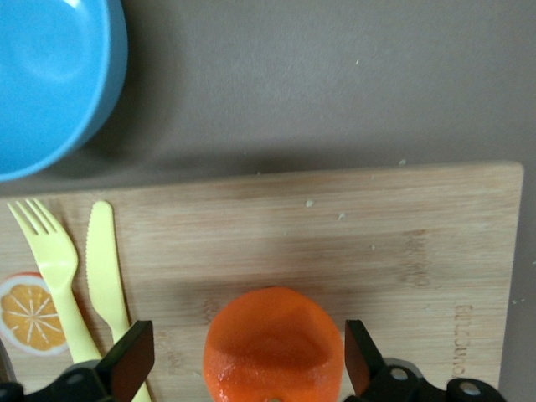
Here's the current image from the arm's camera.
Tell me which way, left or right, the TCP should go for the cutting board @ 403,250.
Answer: Relative to the gripper, the cutting board @ 403,250 is on the right.
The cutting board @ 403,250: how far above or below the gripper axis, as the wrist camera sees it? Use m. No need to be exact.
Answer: Seen from the wrist camera, the cutting board @ 403,250 sits off the gripper axis vertically, at 0.03 metres up.
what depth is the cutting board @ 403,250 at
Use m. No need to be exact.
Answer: The depth of the cutting board @ 403,250 is 0.19 metres.
